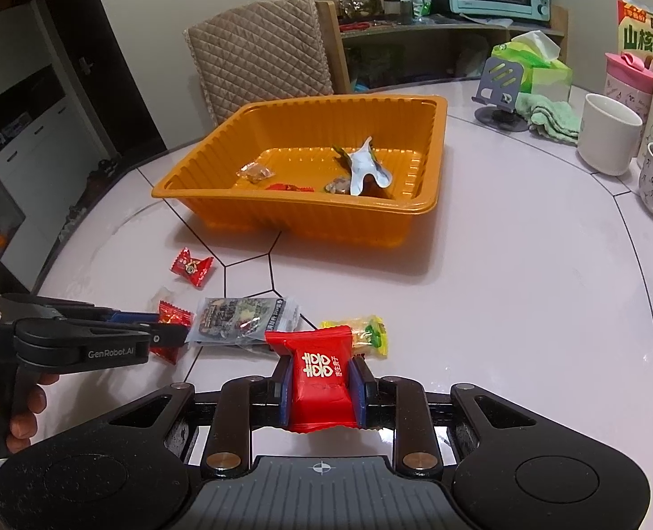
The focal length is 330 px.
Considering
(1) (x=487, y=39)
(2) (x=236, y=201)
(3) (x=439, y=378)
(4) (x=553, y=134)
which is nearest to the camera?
(3) (x=439, y=378)

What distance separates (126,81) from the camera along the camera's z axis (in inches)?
85.77

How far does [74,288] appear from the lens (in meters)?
0.353

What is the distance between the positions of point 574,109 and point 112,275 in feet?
2.536

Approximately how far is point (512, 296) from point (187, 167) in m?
0.346

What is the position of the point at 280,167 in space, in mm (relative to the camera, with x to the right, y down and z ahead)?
(-58, -125, 416)

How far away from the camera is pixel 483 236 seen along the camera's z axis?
282 millimetres

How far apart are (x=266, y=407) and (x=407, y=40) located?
1493mm

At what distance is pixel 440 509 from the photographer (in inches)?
1.64

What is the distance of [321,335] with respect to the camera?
0.462 ft

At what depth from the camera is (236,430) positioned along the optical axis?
2.58 inches

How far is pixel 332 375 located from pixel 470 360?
5.11 inches

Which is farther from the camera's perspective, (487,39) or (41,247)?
(41,247)

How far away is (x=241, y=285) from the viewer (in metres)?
0.296

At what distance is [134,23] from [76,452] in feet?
4.798

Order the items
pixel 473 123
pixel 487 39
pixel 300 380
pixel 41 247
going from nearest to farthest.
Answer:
1. pixel 300 380
2. pixel 473 123
3. pixel 487 39
4. pixel 41 247

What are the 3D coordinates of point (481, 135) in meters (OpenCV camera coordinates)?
(0.210, -0.178, 0.397)

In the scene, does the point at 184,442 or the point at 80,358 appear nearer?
the point at 184,442

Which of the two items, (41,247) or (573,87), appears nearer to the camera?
(573,87)

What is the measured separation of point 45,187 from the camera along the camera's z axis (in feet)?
5.729

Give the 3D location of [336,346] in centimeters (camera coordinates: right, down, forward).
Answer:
(0.4, 3.4, 13.9)

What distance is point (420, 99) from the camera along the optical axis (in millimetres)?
344

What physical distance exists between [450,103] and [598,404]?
1.566 ft
